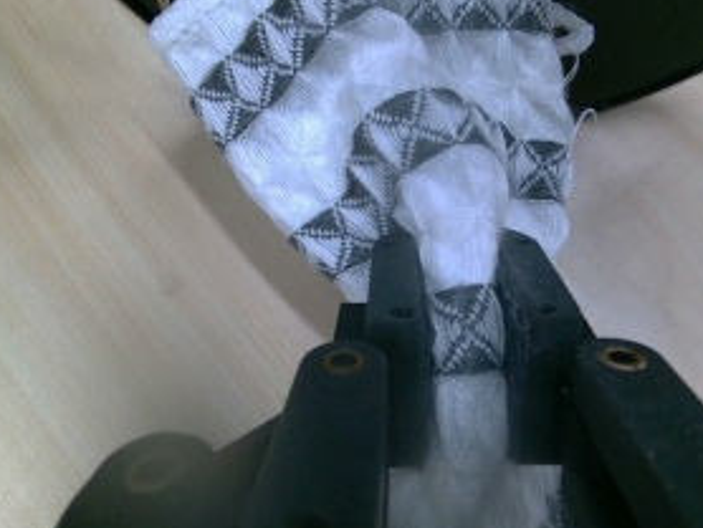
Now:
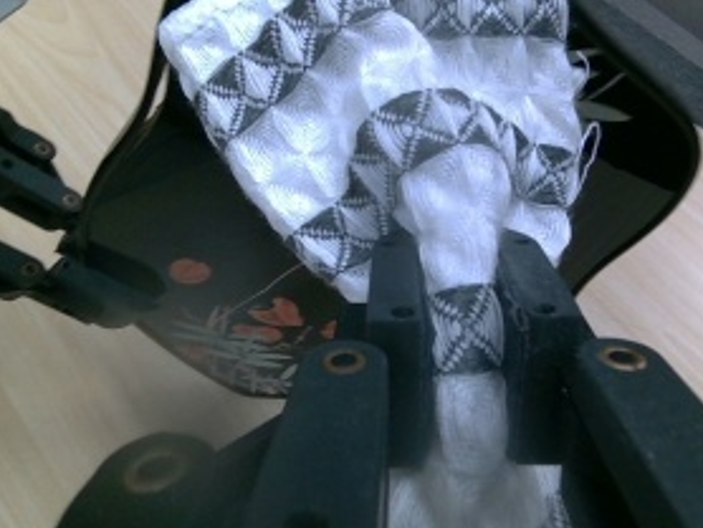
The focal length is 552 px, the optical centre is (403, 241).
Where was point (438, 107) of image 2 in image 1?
moved
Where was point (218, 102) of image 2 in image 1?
moved
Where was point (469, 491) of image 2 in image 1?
moved
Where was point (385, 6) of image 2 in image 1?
moved
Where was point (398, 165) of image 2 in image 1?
moved
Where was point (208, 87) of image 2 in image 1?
moved
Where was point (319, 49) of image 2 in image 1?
moved
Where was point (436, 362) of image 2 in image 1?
moved
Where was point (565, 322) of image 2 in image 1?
on the gripper
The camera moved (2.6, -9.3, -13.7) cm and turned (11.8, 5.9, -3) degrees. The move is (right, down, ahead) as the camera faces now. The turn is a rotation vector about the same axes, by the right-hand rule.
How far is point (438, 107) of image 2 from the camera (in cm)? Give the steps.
In image 1: it moved, so can't triangulate
Depth by eye ≈ 9.4 cm
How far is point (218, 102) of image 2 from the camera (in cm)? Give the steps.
In image 1: it moved, so can't triangulate
Depth by eye ≈ 9.4 cm
